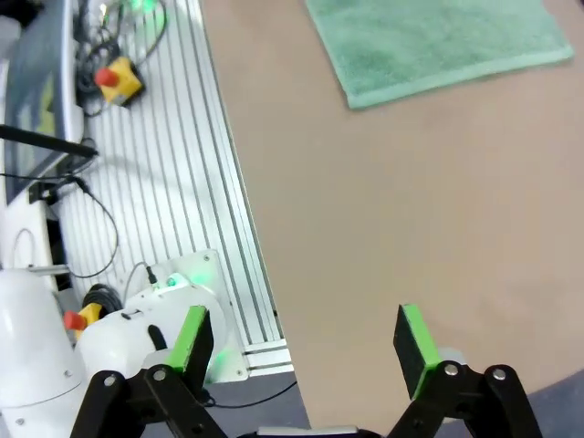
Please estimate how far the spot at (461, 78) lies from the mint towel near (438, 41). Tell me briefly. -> About 5.9 cm apart.
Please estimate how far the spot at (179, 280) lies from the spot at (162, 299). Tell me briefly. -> About 8.2 cm apart.
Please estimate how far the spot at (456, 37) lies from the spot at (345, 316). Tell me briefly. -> About 38.2 cm apart.
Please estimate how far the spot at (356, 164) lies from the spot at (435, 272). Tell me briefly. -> About 15.6 cm apart.
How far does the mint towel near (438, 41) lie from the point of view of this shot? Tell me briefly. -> 34.9 cm, roughly.
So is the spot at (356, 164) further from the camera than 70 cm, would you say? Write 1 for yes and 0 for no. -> 0
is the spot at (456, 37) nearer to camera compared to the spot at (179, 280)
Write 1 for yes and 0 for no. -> 1
